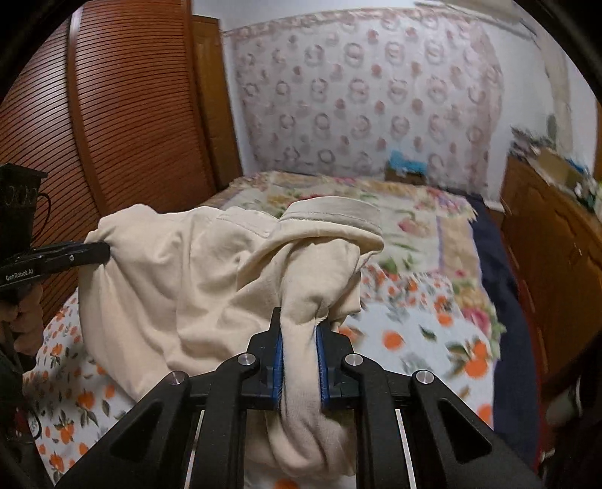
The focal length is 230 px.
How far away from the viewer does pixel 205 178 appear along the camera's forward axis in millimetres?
1284

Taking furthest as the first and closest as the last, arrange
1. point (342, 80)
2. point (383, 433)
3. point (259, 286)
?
point (342, 80), point (259, 286), point (383, 433)

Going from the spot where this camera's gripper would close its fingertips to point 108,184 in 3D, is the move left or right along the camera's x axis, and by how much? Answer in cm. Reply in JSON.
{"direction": "left", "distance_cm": 80.0}

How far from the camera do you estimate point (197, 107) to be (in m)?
1.03

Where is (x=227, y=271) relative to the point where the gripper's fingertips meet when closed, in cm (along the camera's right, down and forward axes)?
(-4.8, -2.7, 1.6)

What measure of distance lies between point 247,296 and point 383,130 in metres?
1.92

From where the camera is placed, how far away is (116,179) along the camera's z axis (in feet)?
2.41

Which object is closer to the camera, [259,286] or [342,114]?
[259,286]

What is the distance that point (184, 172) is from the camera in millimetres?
1110

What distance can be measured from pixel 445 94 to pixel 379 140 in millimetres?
714

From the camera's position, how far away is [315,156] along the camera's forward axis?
6.358 ft

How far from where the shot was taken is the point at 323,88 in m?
1.54

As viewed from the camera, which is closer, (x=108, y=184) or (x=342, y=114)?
(x=108, y=184)

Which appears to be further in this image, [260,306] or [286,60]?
[286,60]

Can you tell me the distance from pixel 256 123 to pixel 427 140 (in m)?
1.53

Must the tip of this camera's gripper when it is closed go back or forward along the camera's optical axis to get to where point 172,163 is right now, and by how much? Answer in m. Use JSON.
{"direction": "forward", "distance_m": 0.883}

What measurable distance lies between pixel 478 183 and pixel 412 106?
83.4cm

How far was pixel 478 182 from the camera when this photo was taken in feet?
4.75

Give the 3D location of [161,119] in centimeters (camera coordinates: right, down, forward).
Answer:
(-67.7, -67.3, 85.6)

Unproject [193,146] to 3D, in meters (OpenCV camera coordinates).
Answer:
(-0.595, -0.621, 1.117)

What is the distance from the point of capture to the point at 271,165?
214.0cm

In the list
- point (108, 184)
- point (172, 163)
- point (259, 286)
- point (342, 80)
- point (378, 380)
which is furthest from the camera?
point (342, 80)

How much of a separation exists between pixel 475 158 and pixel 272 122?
179.1 centimetres

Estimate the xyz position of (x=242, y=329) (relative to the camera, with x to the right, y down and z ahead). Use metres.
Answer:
(-0.033, 0.041, 0.125)

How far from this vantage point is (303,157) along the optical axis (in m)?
1.99

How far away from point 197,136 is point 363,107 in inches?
49.79

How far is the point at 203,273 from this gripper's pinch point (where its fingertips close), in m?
0.07
